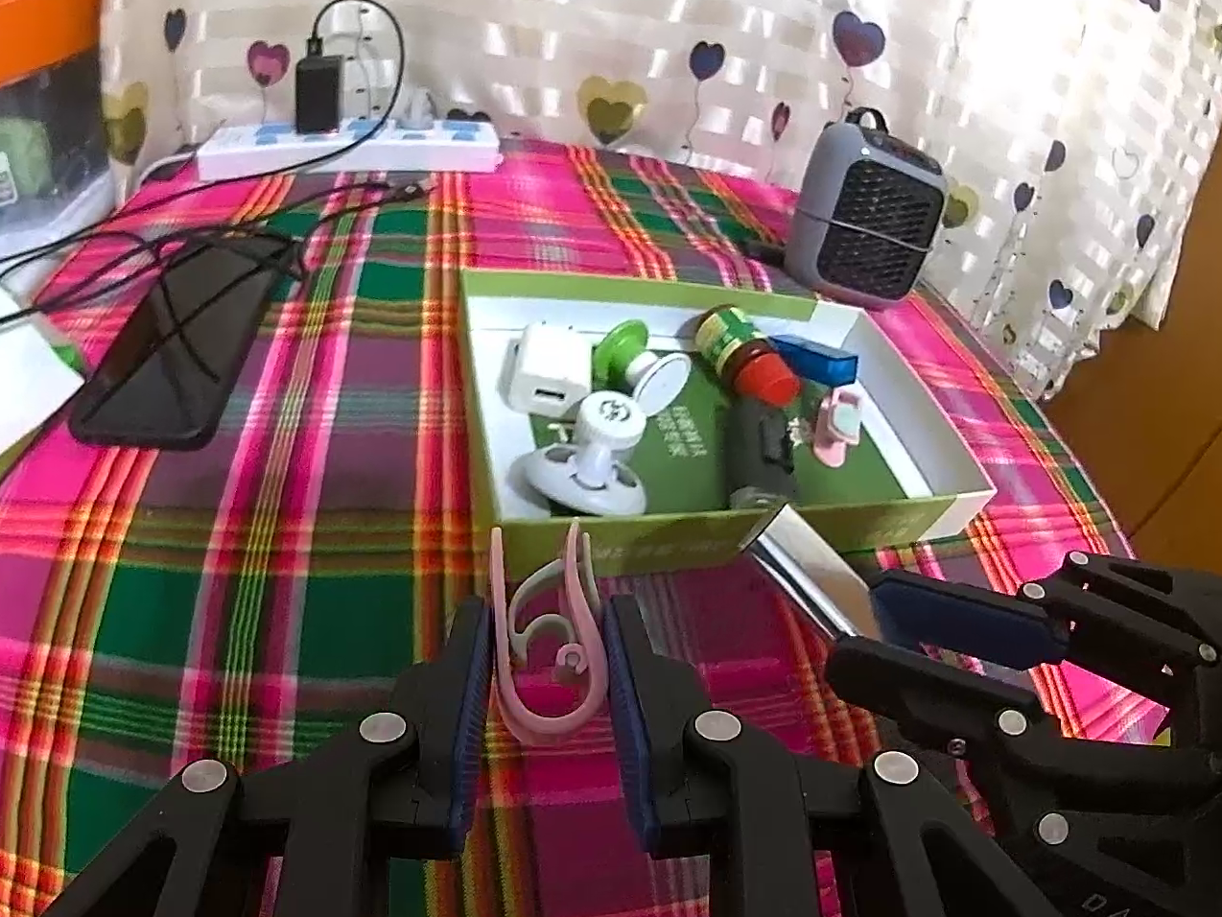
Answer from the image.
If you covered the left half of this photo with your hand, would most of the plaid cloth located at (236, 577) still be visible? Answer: no
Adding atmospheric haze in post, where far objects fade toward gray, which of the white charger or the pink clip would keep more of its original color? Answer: the pink clip
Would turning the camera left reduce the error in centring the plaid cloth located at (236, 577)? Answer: yes
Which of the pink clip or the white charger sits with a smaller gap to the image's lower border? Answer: the pink clip
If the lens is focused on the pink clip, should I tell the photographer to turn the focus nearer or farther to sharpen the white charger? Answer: farther
